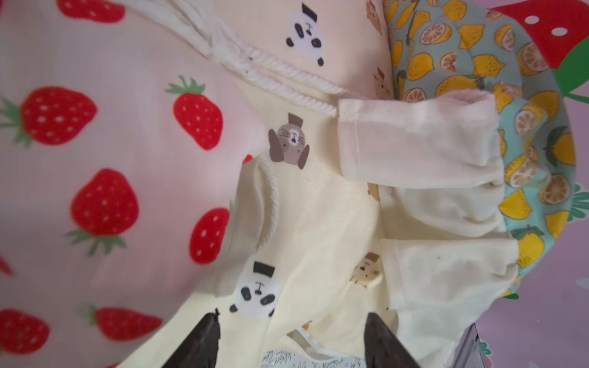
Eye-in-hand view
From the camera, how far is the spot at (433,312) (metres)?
Around 0.180 m

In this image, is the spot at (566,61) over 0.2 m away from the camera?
Yes

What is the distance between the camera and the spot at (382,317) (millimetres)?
Around 197 mm

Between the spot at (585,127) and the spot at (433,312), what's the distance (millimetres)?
Around 353 mm

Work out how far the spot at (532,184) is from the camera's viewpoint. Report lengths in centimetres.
Around 15.7 cm

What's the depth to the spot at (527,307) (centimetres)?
Around 42.7 cm

